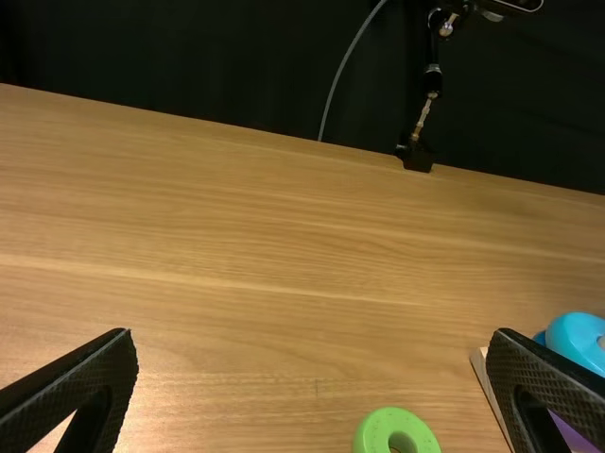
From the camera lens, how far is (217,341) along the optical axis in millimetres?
262

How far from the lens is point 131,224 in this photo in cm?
34.3

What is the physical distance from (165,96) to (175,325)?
50.1cm

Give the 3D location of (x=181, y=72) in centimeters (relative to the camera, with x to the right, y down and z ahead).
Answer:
(-20.9, -25.8, 62.0)

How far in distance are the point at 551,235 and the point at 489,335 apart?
0.931ft

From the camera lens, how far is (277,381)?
246mm

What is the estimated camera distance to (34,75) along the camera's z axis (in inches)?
24.01

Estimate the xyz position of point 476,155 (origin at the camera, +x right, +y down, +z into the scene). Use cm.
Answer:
(34.6, -14.1, 74.5)

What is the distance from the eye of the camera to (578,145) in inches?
29.16

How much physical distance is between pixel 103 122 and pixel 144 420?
42.4cm

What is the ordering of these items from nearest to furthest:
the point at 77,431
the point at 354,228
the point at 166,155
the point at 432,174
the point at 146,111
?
the point at 77,431 < the point at 354,228 < the point at 166,155 < the point at 146,111 < the point at 432,174

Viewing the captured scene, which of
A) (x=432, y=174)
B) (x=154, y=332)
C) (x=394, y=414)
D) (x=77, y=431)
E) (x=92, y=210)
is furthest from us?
(x=432, y=174)

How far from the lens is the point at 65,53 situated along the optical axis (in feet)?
1.951

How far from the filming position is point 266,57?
0.615m

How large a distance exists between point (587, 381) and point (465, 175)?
635mm

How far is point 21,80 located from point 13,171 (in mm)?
359

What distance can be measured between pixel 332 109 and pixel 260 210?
1.114 ft

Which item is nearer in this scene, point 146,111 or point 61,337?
point 61,337

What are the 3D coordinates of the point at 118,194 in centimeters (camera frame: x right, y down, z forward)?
(-19.1, -3.0, 37.5)

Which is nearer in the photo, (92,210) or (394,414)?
(394,414)

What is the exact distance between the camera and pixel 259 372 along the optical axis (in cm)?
24.9

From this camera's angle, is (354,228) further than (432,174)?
No

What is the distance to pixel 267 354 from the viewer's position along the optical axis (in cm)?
26.2
